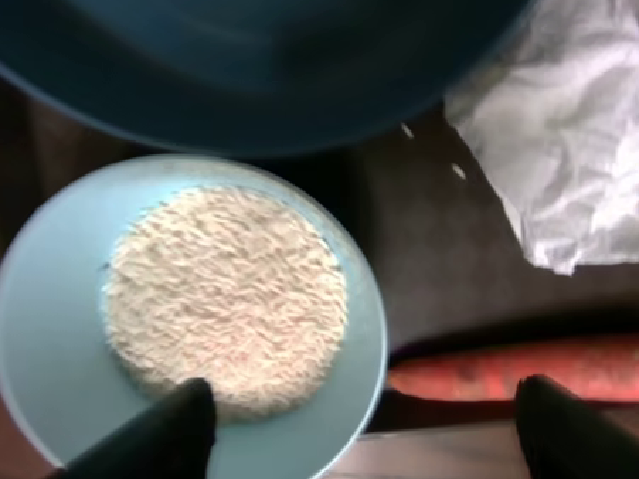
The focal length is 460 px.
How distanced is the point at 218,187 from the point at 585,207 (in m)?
0.132

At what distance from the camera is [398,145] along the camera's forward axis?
0.592ft

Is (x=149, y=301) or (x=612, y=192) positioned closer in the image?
(x=612, y=192)

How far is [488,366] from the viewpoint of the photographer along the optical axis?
17.9 cm

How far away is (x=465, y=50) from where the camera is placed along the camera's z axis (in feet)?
0.441

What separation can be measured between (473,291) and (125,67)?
0.510 ft

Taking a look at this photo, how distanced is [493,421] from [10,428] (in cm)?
20.4

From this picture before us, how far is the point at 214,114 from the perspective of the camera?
0.498 feet

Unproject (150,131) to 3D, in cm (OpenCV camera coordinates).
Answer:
(-4.7, -3.1, 13.4)

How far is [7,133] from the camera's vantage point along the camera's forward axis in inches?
7.20

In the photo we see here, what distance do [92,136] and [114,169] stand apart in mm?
58

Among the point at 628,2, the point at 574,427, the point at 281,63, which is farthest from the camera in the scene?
the point at 281,63

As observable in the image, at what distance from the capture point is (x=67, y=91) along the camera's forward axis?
0.135 m

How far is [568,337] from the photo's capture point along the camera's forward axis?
194mm

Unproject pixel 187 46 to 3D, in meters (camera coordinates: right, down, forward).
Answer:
(-0.047, -0.070, 0.170)

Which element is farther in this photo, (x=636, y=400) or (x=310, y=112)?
(x=636, y=400)

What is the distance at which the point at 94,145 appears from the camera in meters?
0.183

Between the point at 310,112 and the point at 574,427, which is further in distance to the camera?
the point at 310,112

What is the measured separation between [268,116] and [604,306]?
16.4cm

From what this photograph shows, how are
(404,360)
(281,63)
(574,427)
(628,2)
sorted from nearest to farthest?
(574,427) → (628,2) → (281,63) → (404,360)

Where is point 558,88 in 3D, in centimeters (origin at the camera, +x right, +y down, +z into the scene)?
(7.8, -4.9, 14.2)

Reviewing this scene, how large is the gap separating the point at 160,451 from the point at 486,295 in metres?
0.153

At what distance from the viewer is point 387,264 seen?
7.47 inches
